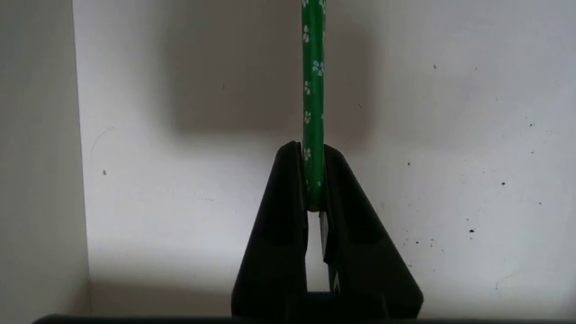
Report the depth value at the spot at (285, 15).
approximately 0.126 m
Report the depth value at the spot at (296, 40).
approximately 0.130 m
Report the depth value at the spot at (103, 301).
approximately 0.181 m
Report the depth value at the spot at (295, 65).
approximately 0.135 m
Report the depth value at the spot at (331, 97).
approximately 0.139 m
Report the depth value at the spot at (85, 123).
approximately 0.144 m
